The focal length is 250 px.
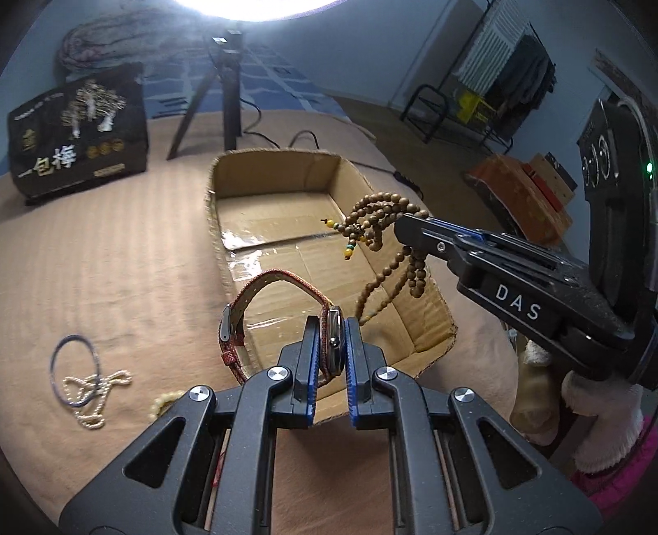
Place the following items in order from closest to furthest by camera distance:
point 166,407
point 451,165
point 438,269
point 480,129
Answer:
point 166,407 < point 438,269 < point 451,165 < point 480,129

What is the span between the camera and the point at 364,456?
0.575 ft

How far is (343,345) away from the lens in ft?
0.33

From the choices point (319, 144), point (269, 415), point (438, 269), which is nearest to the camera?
point (269, 415)

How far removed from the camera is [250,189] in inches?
11.33

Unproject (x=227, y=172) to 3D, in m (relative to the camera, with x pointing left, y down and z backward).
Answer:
(0.113, -0.097, -0.252)

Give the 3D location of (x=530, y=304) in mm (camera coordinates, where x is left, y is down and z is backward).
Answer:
(-68, 15, -65)

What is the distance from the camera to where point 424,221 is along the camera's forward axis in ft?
0.47

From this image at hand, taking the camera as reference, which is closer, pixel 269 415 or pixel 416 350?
pixel 269 415

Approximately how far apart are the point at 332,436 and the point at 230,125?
0.35 metres

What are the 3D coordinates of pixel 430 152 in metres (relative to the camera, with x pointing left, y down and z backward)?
(-0.675, -0.723, -1.506)

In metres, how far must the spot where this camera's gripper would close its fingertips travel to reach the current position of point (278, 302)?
0.11

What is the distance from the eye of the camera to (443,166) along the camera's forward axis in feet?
4.80

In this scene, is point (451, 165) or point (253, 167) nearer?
point (253, 167)

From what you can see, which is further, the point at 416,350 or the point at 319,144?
the point at 319,144

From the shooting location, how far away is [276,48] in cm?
111.7

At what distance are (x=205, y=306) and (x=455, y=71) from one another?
6.458ft

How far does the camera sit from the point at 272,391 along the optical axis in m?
0.07

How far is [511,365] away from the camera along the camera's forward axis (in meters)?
0.29

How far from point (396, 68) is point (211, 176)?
2.01 meters

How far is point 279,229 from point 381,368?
0.22 m

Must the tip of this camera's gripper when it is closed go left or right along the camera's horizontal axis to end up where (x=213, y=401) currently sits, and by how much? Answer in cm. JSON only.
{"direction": "left", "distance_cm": 3.6}

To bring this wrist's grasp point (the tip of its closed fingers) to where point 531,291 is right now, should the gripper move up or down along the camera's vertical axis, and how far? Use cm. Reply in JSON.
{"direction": "up", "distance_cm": 2.4}

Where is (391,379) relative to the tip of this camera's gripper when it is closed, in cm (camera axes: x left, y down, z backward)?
(-2.0, 0.4, 5.6)

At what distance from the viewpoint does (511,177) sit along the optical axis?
1.17 m

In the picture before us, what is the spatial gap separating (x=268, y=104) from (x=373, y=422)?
1.992ft

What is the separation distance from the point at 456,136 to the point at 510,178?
1.15m
